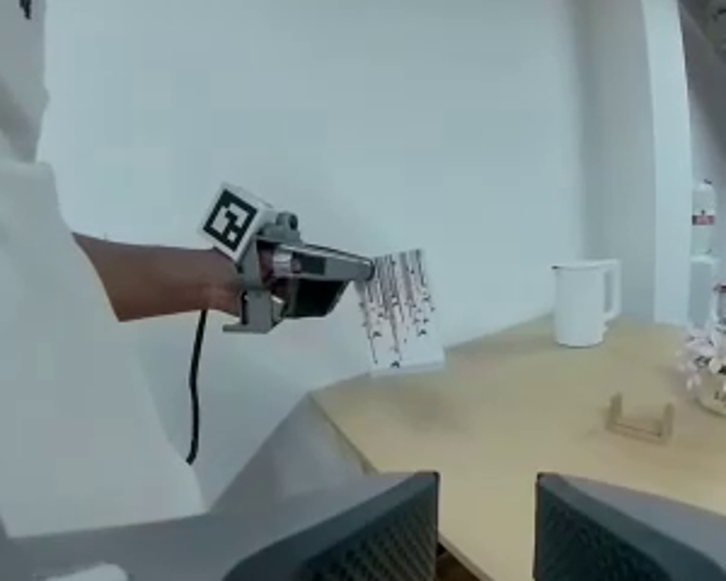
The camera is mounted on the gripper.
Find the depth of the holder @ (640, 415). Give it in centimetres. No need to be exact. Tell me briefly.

Relative to the camera, the holder @ (640, 415) sits at a depth of 48 centimetres.

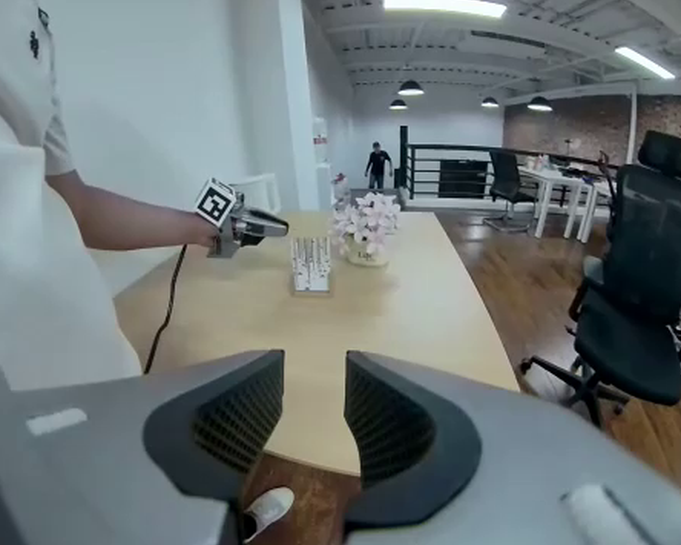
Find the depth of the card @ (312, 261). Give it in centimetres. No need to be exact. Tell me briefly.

Relative to the camera, the card @ (312, 261) sits at a depth of 51 centimetres.

